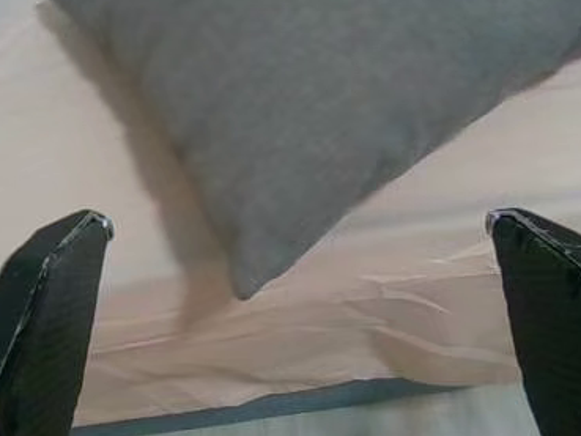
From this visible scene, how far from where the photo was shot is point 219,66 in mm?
292

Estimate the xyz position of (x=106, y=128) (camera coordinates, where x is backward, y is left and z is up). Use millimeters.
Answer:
(-404, 118, 58)

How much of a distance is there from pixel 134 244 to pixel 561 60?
0.836 feet

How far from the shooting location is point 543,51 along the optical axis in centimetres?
31.2

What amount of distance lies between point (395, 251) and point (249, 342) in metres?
0.118

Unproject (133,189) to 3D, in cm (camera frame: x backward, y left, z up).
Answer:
(-38.5, 9.5, 1.7)

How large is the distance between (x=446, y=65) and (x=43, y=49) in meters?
0.290

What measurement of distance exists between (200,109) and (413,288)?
0.546 ft

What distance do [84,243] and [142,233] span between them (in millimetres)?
281

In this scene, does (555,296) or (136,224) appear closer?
(555,296)

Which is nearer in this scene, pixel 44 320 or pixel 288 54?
pixel 44 320

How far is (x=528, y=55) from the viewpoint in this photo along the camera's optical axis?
1.008ft

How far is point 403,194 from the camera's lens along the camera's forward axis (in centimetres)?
36.2

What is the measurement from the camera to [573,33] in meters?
0.320

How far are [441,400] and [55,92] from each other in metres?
0.555

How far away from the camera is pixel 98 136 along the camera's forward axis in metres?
0.403

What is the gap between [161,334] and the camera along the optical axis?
0.389 meters

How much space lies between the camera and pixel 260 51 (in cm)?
28.4

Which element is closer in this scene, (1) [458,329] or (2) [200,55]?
(2) [200,55]

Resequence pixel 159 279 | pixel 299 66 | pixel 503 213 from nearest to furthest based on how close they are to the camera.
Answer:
pixel 503 213, pixel 299 66, pixel 159 279

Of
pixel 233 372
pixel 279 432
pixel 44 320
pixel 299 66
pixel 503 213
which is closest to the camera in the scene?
pixel 44 320

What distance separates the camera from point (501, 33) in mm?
293

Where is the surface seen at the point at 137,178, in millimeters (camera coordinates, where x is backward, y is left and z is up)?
(-387, 93, 24)
